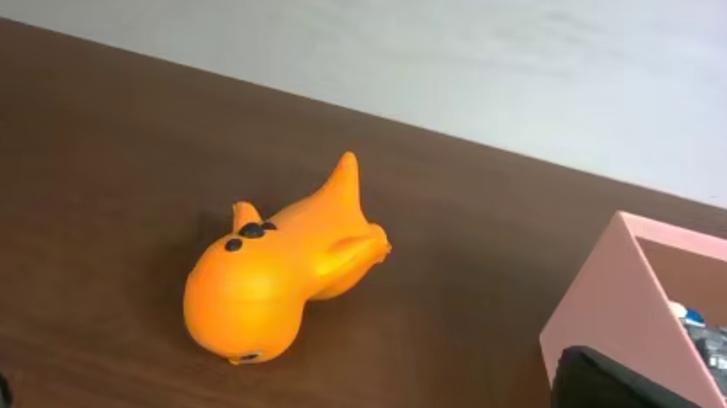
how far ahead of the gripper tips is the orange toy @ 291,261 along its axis 0.178 m
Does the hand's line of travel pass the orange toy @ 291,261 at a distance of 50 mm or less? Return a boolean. False
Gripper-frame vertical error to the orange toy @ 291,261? Down by 0.098 m
